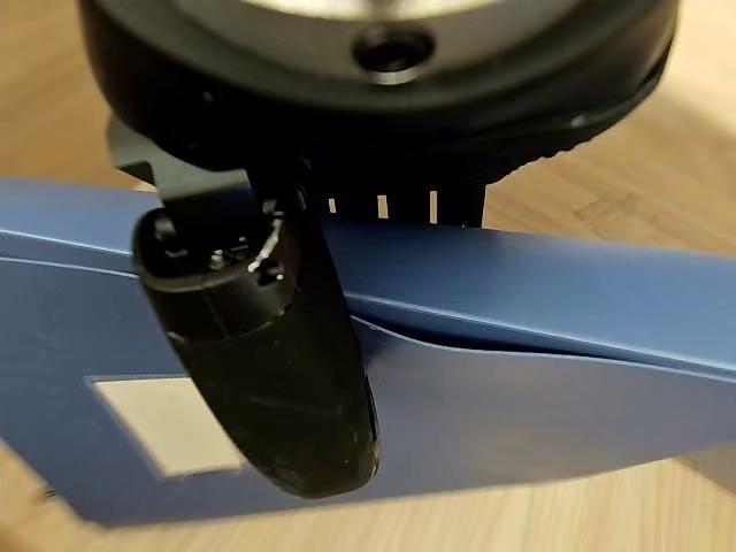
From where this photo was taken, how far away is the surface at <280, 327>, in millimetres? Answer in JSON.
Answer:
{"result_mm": 60}
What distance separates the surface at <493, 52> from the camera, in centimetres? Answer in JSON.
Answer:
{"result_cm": 4.6}
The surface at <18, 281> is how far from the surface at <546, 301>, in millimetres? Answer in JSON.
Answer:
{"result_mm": 148}
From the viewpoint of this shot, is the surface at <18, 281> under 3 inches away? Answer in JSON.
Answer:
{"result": false}
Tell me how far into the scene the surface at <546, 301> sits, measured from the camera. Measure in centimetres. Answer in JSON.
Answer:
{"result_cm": 8.2}
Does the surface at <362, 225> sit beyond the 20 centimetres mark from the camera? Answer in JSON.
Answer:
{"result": false}
